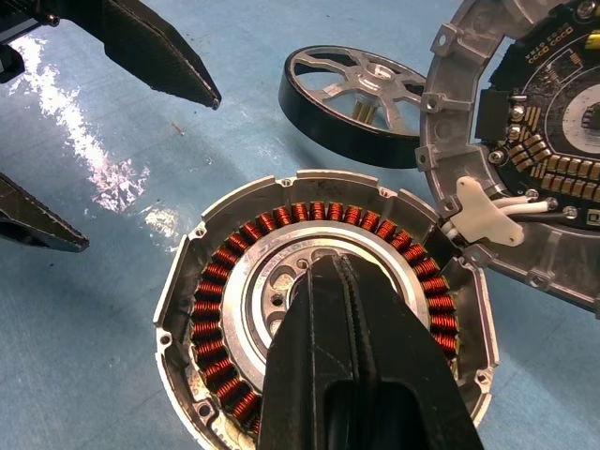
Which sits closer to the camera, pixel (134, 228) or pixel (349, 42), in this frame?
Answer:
Pixel (134, 228).
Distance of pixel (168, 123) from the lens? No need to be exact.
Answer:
0.20 meters.
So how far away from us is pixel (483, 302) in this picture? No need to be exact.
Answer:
0.11 meters.
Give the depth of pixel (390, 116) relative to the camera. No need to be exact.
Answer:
0.15 meters.
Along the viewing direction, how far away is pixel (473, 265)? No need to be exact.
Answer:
0.11 meters.
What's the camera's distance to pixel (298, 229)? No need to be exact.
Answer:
0.12 meters.
